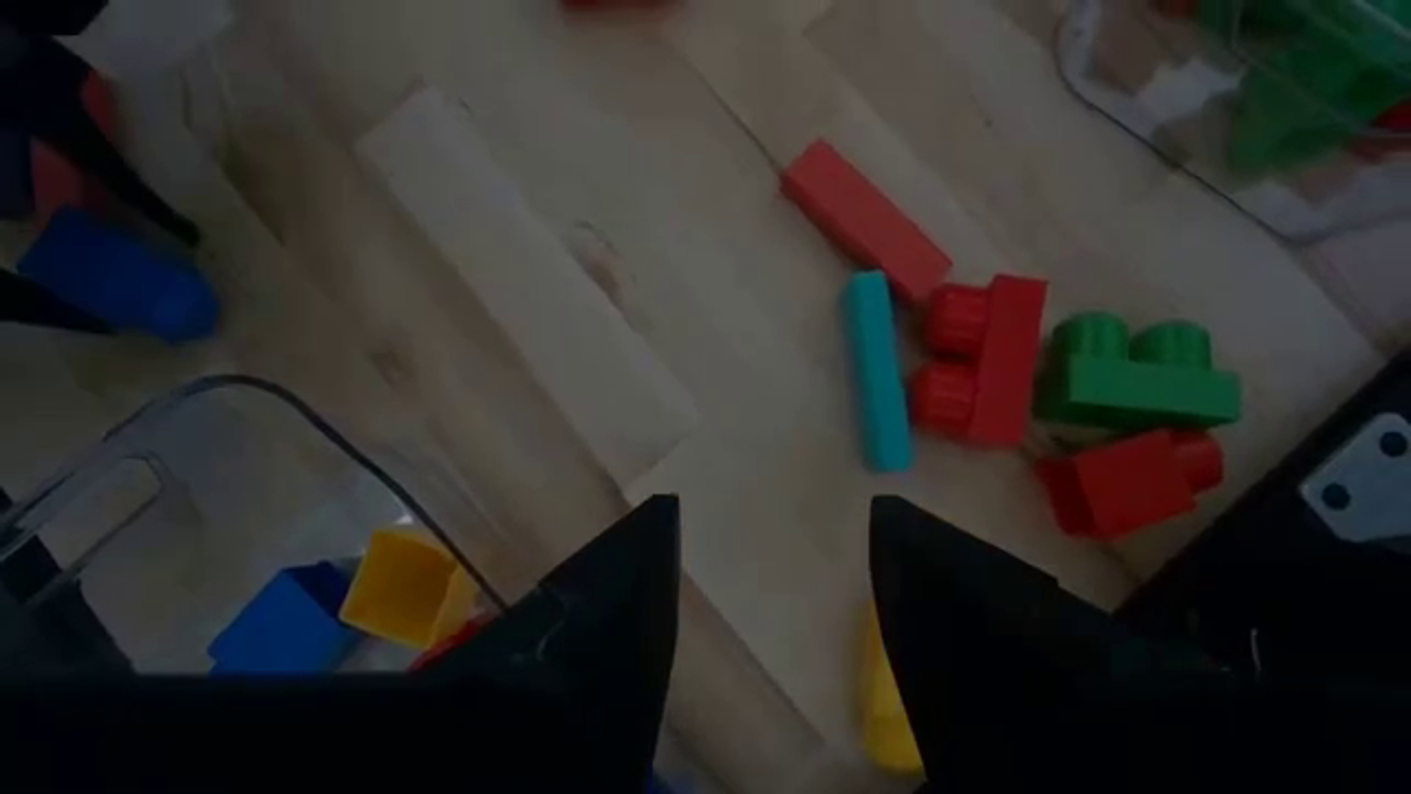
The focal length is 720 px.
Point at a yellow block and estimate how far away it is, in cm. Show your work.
Pixel: (413, 592)
Edges: (360, 569), (467, 615)
Span in pixels = √((467 − 360)² + (615 − 569)²) = 116 px
Actual span ≈ 3.7 cm
Distance from the camera = focal length × actual span / span in pixels = 720 × 3.7 / 116 = 23.0 cm
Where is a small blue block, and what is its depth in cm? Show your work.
Pixel: (865, 298)
Edges: (863, 275), (891, 471)
Span in pixels = √((891 − 863)² + (471 − 275)²) = 198 px
Actual span ≈ 7.5 cm
Distance from the camera = focal length × actual span / span in pixels = 720 × 7.5 / 198 = 27.3 cm
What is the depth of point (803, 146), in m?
0.305
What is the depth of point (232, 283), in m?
0.302
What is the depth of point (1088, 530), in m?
0.265
